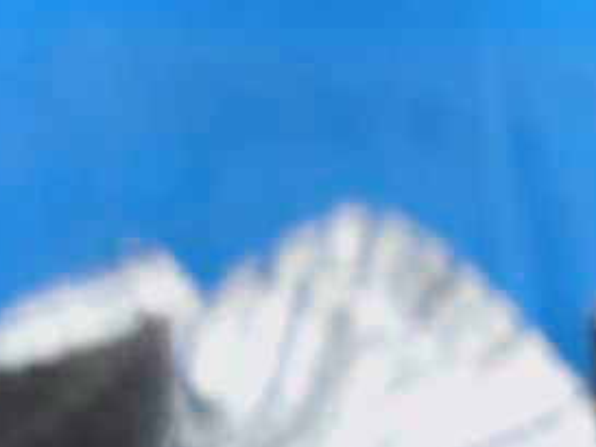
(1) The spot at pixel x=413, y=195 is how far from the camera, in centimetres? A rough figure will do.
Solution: 46cm or so.
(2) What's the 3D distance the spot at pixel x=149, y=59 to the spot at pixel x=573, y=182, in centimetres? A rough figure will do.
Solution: ~16cm
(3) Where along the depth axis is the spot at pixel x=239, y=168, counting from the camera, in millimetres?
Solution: 468mm, roughly.
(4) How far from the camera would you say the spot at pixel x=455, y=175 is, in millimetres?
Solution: Depth: 466mm.
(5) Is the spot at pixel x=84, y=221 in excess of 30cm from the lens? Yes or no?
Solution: yes
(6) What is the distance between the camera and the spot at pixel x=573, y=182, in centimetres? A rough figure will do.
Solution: The spot at pixel x=573, y=182 sits about 46cm away.
